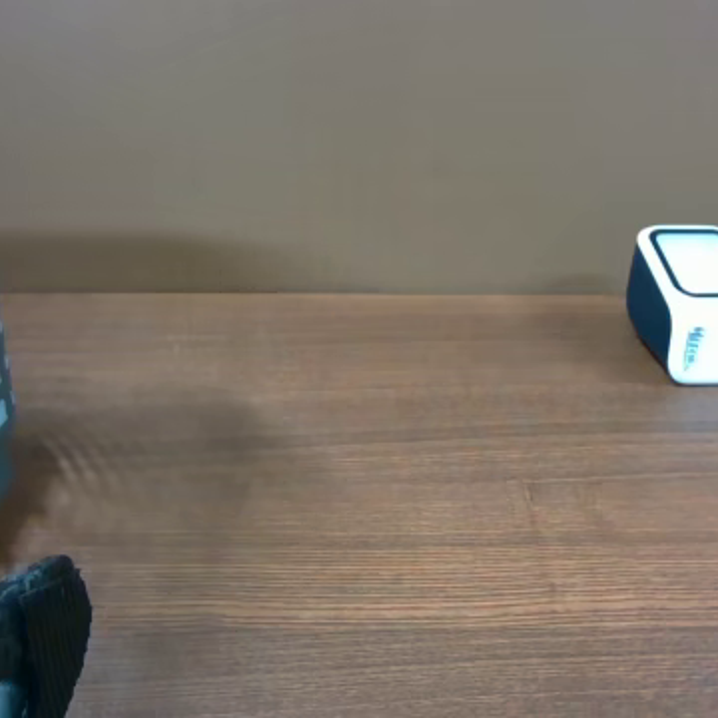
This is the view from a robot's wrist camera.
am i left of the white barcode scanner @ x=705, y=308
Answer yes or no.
yes
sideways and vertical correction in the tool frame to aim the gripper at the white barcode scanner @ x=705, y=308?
Go 0.212 m to the right and 0.099 m down.
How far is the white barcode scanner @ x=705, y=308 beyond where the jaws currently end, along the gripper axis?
About 0.365 m along the axis.
